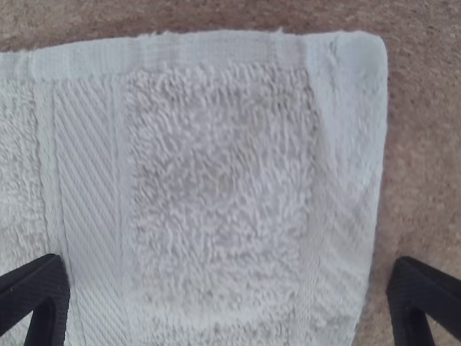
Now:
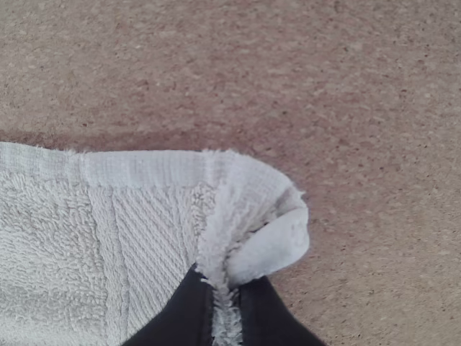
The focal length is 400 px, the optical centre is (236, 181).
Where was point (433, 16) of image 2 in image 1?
out of view
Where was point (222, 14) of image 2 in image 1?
out of view
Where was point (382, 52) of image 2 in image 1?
out of view
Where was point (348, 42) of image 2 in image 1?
out of view
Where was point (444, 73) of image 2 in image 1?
out of view
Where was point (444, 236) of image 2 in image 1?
out of view
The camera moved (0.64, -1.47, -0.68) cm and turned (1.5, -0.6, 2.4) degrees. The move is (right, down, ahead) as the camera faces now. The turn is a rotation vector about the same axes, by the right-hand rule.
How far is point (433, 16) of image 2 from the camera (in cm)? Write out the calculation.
Match in image 1: out of view, so can't triangulate
Depth ≈ 8.1 cm
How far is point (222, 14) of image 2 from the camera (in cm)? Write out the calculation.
Match in image 1: out of view, so can't triangulate
Depth ≈ 8.3 cm
